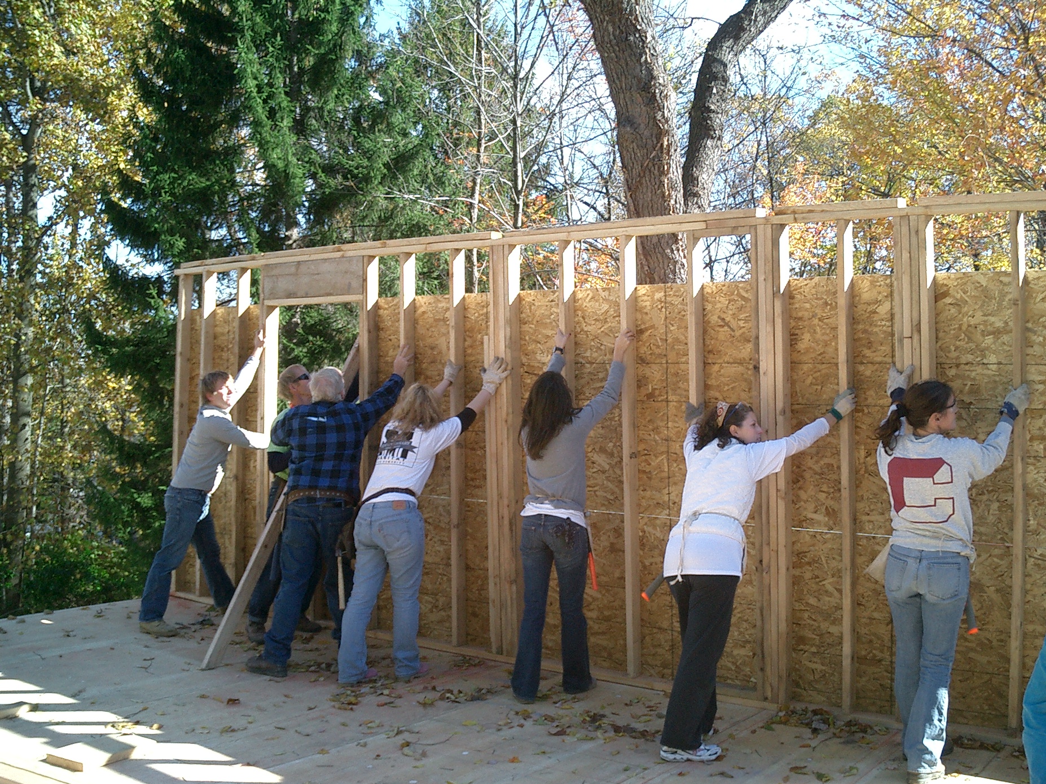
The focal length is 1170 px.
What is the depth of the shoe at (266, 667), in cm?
632.0
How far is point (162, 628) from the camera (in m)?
7.308
